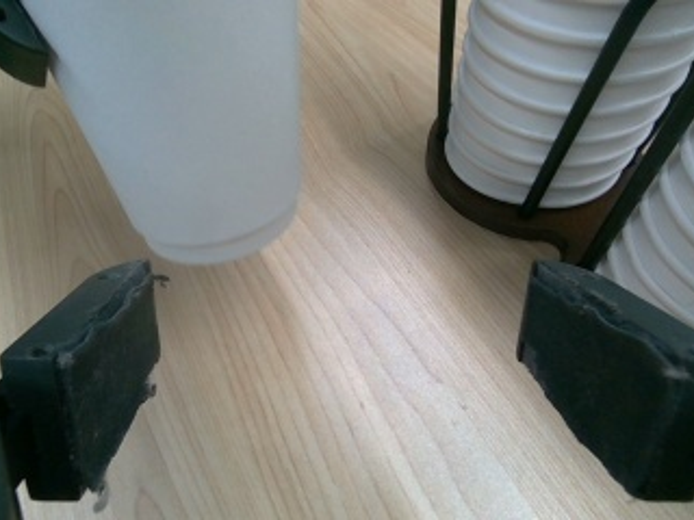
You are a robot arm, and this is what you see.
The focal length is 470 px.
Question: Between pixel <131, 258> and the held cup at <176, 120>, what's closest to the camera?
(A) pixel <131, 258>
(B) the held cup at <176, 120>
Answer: B

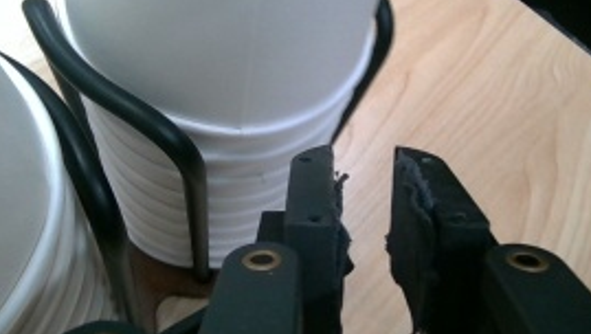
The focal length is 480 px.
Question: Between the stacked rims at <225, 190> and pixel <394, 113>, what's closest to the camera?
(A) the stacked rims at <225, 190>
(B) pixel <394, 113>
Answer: A

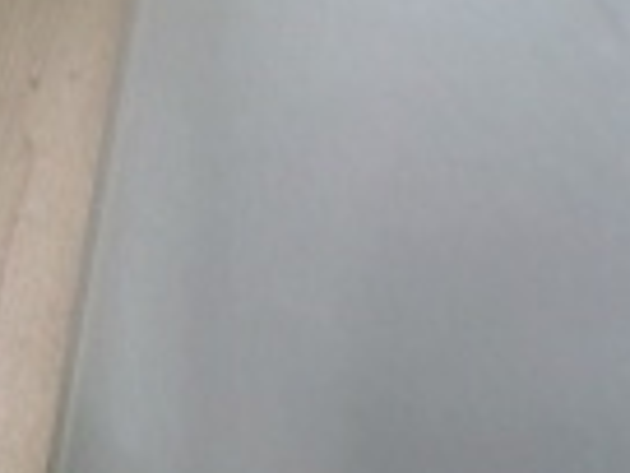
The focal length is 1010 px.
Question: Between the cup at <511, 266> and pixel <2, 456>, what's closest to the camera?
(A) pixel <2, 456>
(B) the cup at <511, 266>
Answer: B

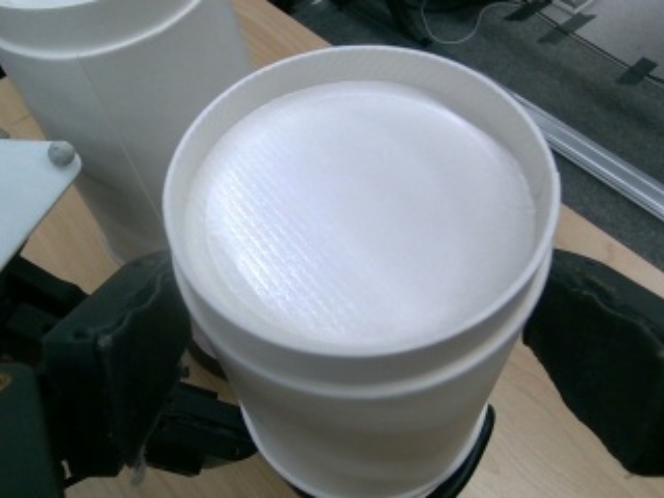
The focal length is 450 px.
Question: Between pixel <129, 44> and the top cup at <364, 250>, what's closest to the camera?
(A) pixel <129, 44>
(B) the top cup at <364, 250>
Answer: B

